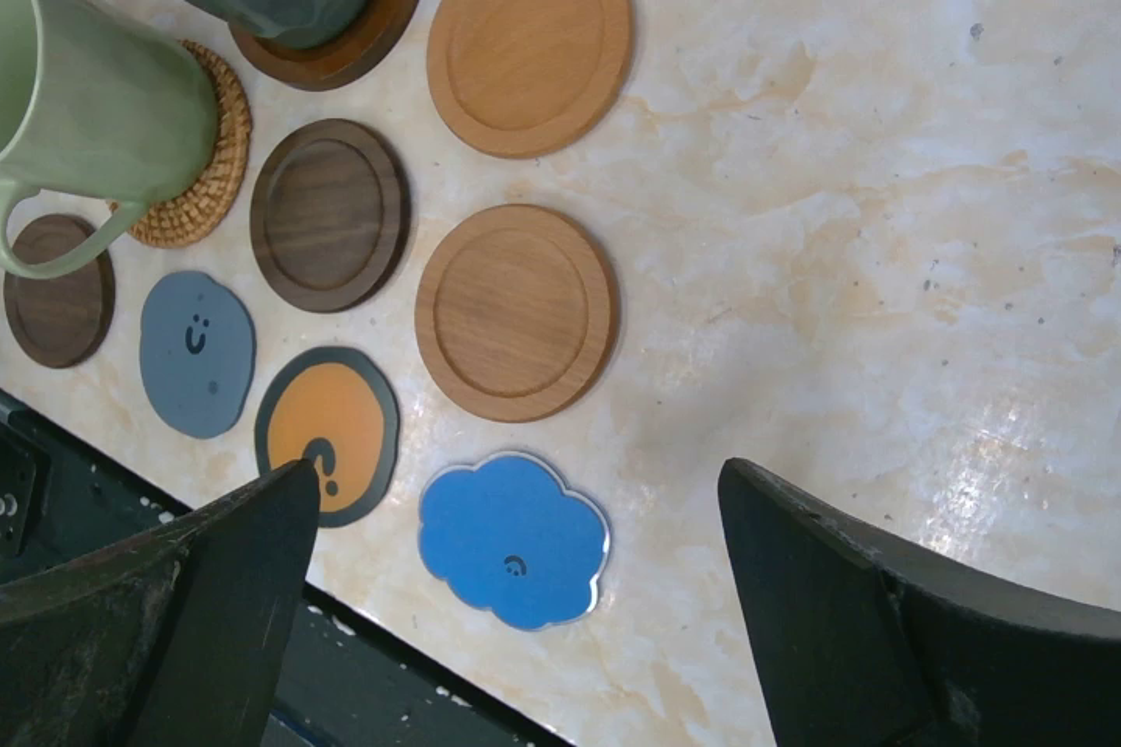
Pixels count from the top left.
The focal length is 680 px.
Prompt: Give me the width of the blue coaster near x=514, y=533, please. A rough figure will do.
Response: ~9cm

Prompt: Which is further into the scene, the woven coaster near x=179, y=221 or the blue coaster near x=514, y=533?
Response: the woven coaster

